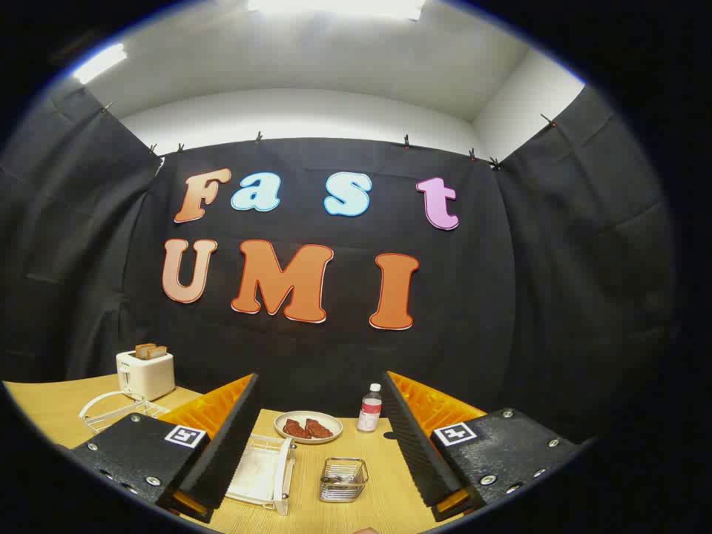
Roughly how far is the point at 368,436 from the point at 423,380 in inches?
11.98

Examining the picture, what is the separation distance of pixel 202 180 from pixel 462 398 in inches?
62.00

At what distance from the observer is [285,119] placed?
1.24 meters

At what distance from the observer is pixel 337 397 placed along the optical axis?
2.314 ft

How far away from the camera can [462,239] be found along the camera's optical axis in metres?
0.88

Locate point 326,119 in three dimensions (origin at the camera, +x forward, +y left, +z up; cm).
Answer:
(125.3, 14.0, 107.0)

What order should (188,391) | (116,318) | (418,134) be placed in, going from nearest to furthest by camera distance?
(188,391) < (116,318) < (418,134)

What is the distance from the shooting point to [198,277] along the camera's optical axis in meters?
0.81

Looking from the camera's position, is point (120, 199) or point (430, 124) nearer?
point (120, 199)

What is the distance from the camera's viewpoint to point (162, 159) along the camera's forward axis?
3.324 ft

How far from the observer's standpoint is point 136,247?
2.729 ft

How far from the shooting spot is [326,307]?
0.79 m

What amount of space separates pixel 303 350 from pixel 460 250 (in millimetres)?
702

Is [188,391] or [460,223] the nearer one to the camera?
[188,391]

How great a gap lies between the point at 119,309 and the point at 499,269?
1.67 meters

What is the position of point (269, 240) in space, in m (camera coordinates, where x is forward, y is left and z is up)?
(0.860, 0.319, 0.115)

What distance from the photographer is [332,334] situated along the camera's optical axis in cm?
76.8

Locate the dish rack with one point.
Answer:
(265,475)

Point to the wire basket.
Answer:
(343, 480)
